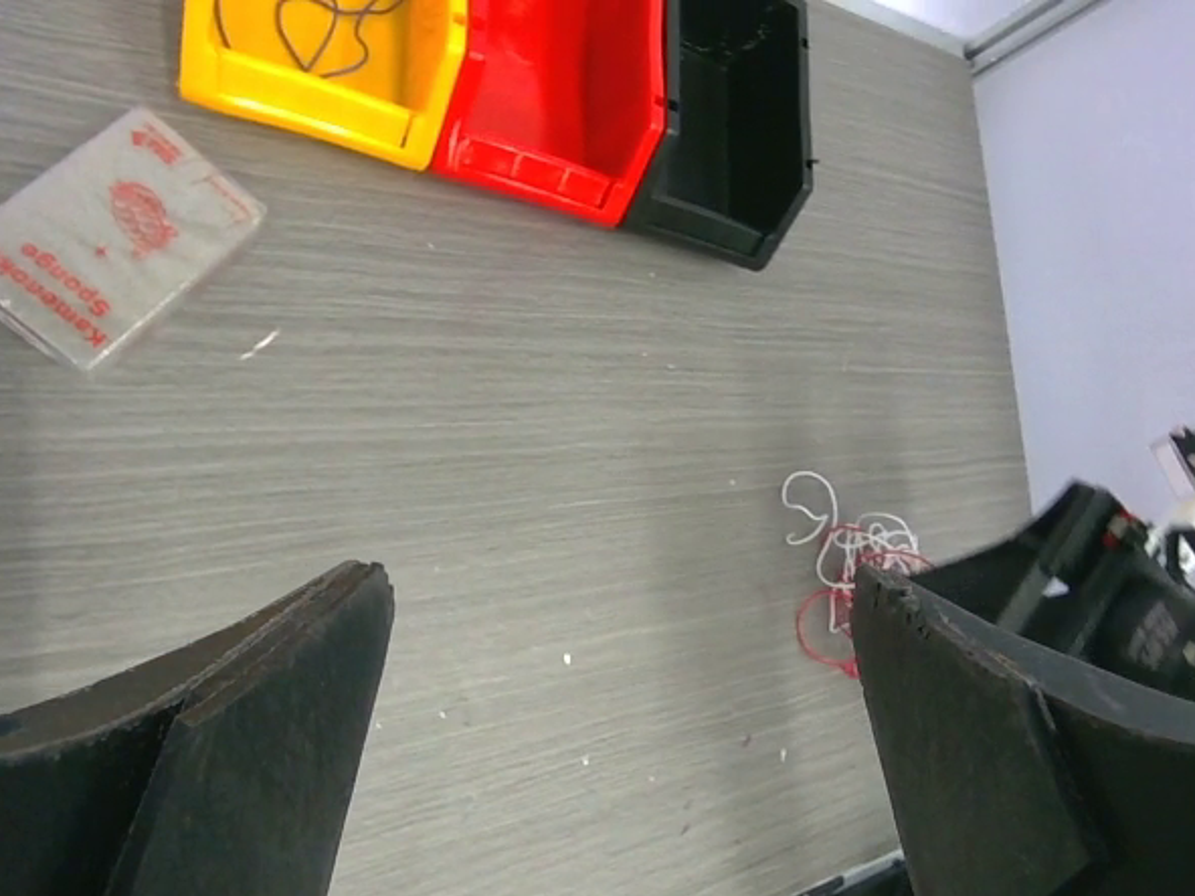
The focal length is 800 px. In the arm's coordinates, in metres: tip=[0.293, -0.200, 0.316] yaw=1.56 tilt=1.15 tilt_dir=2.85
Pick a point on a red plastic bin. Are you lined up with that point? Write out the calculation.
Red plastic bin: at (557, 116)
Going straight down, the gripper lands at: (300, 621)
Offset right in the image ≈ 0.128 m
Offset up in the image ≈ 0.324 m
Image right, in the arm's axes = (cos(yaw), sin(yaw)) = (cos(1.56), sin(1.56)) = (0.011, 1.000)
Image up, in the arm's axes = (-sin(yaw), cos(yaw)) = (-1.000, 0.011)
Move = offset right · image right + offset up · image up = 0.128 · (0.011, 1.000) + 0.324 · (-1.000, 0.011) = (-0.323, 0.132) m
Goal = tip + move = (0.293, -0.200) + (-0.323, 0.132) = (-0.030, -0.068) m
Length of the move = √((-0.323)² + 0.132²) = 0.349 m
Lined up (within 0.02 m)? 0.349 ≥ 0.02, so no
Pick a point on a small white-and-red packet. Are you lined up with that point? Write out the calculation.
Small white-and-red packet: at (116, 231)
Going straight down, the gripper lands at: (300, 621)
Offset right in the image ≈ -0.097 m
Offset up in the image ≈ 0.168 m
Image right, in the arm's axes = (cos(yaw), sin(yaw)) = (cos(1.56), sin(1.56)) = (0.011, 1.000)
Image up, in the arm's axes = (-sin(yaw), cos(yaw)) = (-1.000, 0.011)
Move = offset right · image right + offset up · image up = -0.097 · (0.011, 1.000) + 0.168 · (-1.000, 0.011) = (-0.169, -0.095) m
Goal = tip + move = (0.293, -0.200) + (-0.169, -0.095) = (0.124, -0.295) m
Length of the move = √((-0.169)² + (-0.095)²) = 0.194 m
Lined up (within 0.02 m)? 0.194 ≥ 0.02, so no
